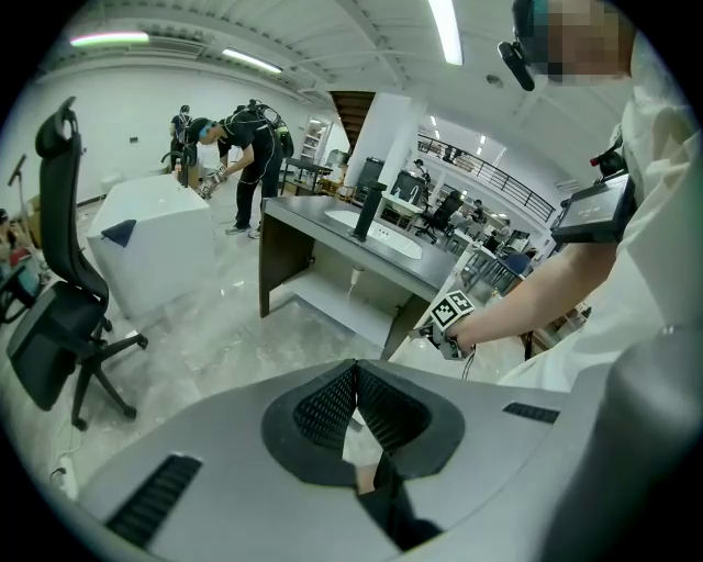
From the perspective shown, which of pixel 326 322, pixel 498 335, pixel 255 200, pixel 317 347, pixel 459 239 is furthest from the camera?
pixel 255 200

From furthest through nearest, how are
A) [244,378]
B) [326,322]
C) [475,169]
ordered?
[475,169]
[326,322]
[244,378]

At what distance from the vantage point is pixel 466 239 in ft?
7.191

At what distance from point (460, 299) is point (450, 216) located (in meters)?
3.495

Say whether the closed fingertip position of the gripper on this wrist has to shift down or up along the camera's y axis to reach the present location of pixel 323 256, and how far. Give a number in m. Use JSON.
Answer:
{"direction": "up", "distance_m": 0.226}

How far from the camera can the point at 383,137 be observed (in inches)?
100.66

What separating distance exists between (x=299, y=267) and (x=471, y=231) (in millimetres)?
3198

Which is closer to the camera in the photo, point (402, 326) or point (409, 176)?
point (402, 326)

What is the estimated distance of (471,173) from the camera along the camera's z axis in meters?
4.205

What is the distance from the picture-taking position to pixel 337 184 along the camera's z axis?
3.048m

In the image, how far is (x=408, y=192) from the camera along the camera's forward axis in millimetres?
2598

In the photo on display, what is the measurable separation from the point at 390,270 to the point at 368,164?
3276 mm

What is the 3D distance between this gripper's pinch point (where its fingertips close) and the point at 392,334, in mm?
846

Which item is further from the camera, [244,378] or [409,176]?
[409,176]

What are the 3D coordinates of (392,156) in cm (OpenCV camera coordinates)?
(66.3, -205.7, 233.0)

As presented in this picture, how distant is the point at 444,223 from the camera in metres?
2.942

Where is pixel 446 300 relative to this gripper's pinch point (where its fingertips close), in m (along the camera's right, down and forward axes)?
(0.213, -0.007, 0.250)

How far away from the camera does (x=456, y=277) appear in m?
0.414

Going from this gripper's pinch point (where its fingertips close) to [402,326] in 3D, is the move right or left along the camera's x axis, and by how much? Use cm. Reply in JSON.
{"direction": "right", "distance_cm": 24.2}

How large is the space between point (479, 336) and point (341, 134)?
19.076ft

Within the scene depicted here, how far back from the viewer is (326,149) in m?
4.284

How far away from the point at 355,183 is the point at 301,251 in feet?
9.351

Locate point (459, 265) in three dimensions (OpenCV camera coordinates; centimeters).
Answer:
(29.0, -4.2, 40.3)

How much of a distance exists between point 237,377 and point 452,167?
22.118 ft

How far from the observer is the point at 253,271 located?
1.280 metres

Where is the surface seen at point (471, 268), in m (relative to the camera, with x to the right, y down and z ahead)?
(2.141, -0.222, 2.611)

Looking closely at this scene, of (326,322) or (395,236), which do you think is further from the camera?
(326,322)
